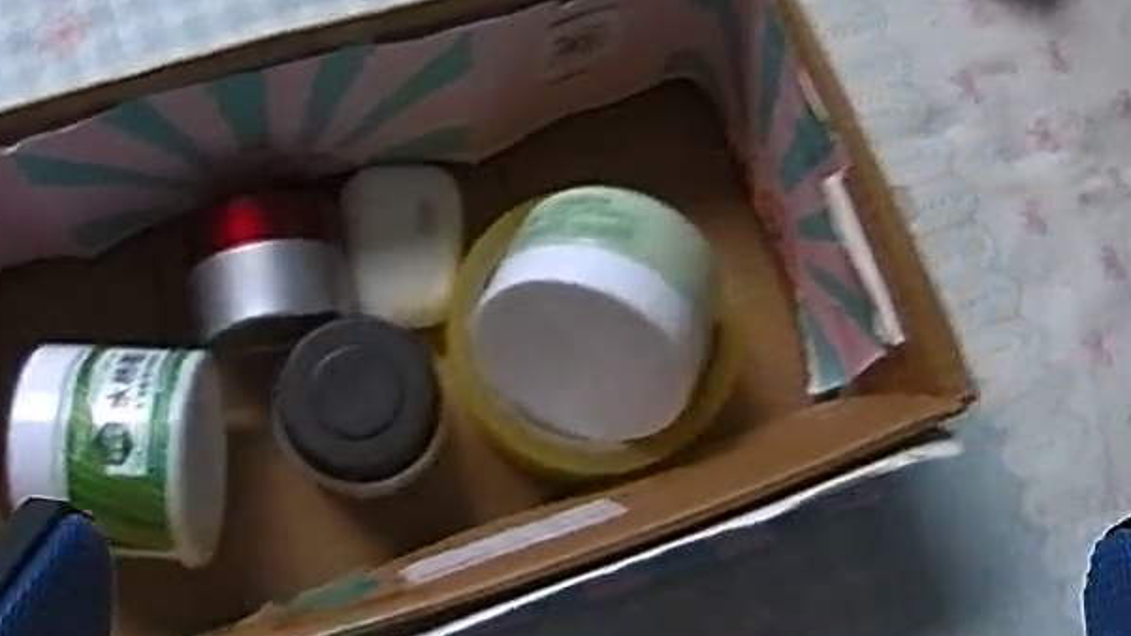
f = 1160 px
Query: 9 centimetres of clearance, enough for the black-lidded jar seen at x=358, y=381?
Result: yes
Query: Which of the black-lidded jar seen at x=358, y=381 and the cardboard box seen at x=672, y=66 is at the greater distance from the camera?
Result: the cardboard box
